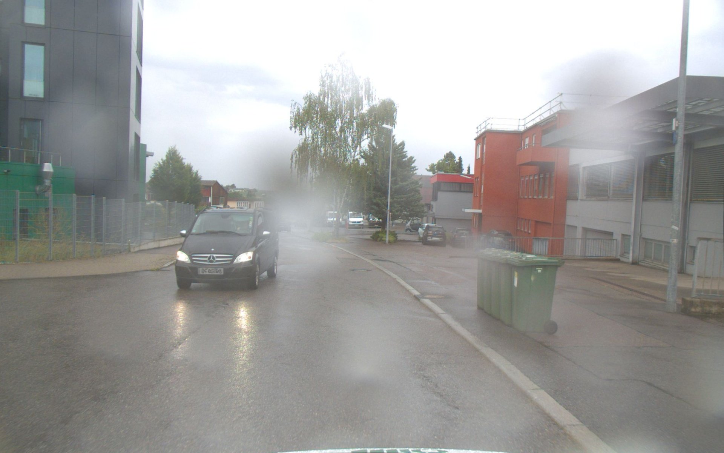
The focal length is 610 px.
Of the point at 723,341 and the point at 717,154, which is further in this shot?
the point at 717,154

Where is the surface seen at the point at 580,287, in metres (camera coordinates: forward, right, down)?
(15.60, 5.45, 1.57)

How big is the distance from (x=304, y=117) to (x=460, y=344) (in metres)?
44.0

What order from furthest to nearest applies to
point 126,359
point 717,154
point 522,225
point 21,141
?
point 522,225
point 21,141
point 717,154
point 126,359

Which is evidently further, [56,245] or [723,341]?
[56,245]

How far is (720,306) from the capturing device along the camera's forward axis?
11233mm

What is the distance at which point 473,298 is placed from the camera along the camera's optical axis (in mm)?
12661

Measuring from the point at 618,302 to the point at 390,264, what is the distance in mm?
11151

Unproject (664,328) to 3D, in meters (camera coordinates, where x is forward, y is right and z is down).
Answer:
(9.36, 4.56, 1.55)

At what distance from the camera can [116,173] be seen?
36738 mm

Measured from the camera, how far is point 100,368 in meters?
6.28

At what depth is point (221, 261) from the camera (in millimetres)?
14359

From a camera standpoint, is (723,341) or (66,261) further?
(66,261)

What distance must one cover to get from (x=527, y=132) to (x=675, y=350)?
44545 millimetres

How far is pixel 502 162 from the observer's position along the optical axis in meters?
52.7

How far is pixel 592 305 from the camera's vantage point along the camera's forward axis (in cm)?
1186

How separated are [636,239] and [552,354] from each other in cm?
2258

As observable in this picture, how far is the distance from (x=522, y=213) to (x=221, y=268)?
40.2 m

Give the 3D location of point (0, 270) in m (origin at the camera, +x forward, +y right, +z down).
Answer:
(16.57, -10.01, 1.24)

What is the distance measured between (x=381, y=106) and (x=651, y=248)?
1003 inches

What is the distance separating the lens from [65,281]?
1543cm

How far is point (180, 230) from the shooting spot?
120ft

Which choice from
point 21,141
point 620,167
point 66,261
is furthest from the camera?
point 21,141
